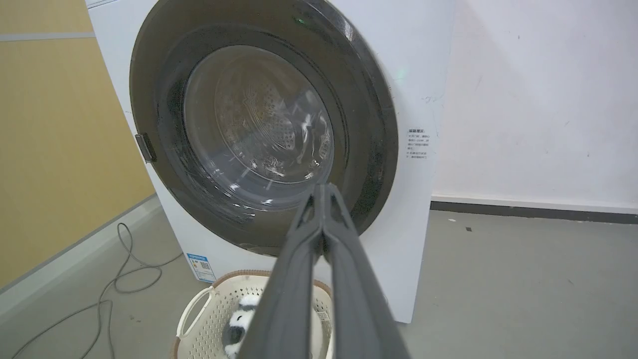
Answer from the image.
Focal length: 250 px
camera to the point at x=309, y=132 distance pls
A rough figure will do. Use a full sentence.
The distance from the camera to the point at x=309, y=132 is 45cm.
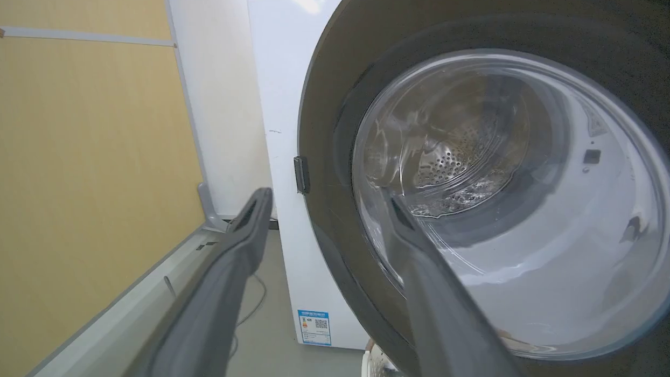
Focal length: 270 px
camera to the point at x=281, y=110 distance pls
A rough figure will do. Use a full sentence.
The distance from the camera to the point at x=281, y=110 is 41cm.
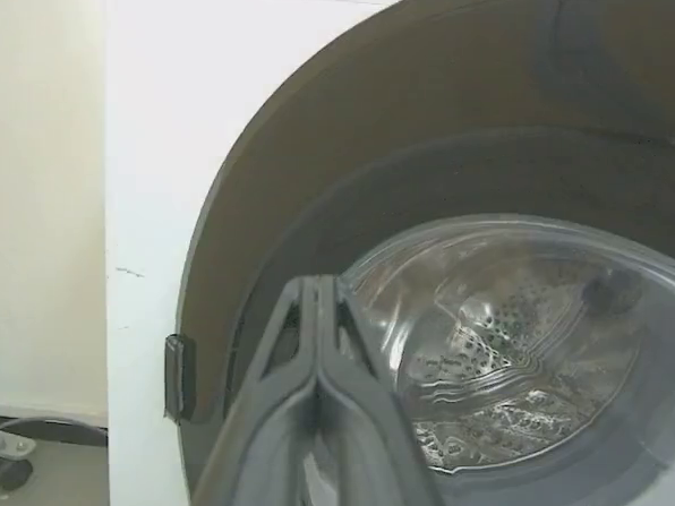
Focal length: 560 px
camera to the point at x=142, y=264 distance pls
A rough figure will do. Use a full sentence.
The distance from the camera to the point at x=142, y=264 is 40cm.
